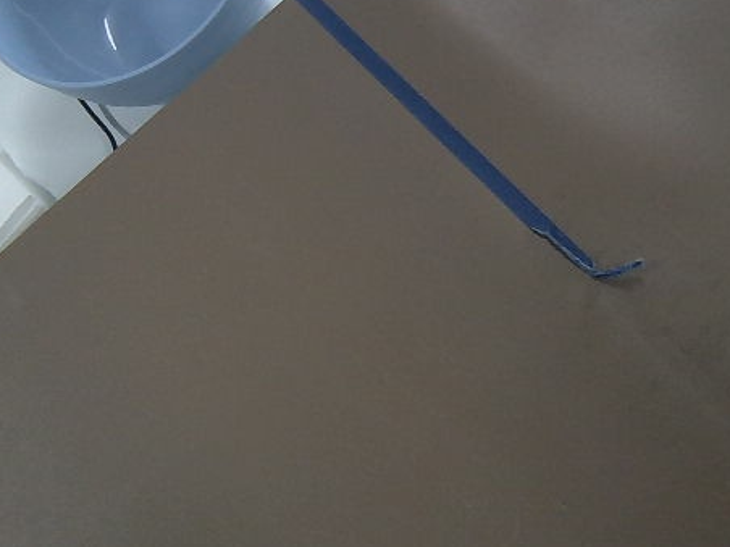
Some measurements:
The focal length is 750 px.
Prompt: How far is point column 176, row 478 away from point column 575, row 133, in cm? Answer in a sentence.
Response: The Euclidean distance from point column 176, row 478 to point column 575, row 133 measures 25.9 centimetres.

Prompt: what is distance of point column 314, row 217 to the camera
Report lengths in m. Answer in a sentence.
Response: Point column 314, row 217 has a depth from the camera of 0.389 metres.

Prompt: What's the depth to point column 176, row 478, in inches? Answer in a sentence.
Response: Seen from the camera, point column 176, row 478 lies at a depth of 14.7 inches.

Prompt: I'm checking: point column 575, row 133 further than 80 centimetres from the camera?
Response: No.

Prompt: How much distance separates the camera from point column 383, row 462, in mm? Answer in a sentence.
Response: From the lens, point column 383, row 462 is about 350 millimetres away.

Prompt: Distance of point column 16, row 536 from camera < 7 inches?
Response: No.

